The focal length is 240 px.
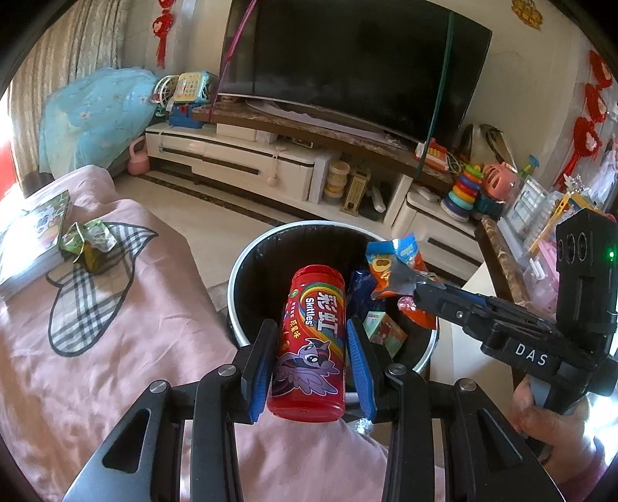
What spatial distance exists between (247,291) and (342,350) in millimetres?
166

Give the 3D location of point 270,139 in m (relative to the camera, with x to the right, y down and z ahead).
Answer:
(-0.167, -0.507, 0.881)

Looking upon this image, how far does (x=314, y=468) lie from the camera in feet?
0.45

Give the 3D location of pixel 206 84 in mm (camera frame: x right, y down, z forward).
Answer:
(-535, -916, 894)

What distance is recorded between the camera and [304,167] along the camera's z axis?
2.804ft

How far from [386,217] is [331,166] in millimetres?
300

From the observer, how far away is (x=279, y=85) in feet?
2.85

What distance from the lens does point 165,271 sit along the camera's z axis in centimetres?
22.5

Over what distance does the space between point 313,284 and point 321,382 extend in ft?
0.18

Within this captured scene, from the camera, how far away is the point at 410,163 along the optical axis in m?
0.78

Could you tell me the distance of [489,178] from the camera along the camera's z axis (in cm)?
72.1

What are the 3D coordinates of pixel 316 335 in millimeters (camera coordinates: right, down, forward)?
(2, 32, 105)

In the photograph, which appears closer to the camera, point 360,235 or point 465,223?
point 360,235

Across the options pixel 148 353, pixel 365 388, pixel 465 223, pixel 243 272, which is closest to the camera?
pixel 365 388

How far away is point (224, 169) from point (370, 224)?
2.217 ft

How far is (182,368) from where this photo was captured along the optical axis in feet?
0.55

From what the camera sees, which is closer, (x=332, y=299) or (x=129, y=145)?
(x=332, y=299)

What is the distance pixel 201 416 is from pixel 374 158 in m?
0.89

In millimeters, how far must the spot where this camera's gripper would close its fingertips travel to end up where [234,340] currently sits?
101

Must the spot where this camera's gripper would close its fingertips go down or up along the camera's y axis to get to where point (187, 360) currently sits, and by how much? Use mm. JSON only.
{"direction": "down", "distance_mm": 46}

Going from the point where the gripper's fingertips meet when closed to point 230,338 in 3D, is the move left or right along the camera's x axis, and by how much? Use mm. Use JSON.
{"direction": "left", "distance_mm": 71}

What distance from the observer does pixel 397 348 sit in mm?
255

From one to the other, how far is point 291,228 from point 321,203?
723 millimetres

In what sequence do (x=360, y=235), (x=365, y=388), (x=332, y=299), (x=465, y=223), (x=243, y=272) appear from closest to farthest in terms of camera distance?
(x=365, y=388) < (x=332, y=299) < (x=243, y=272) < (x=360, y=235) < (x=465, y=223)

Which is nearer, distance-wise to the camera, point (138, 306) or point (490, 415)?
point (490, 415)

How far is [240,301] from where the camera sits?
22.5 centimetres

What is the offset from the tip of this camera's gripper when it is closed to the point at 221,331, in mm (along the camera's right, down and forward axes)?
(-80, 25, 68)
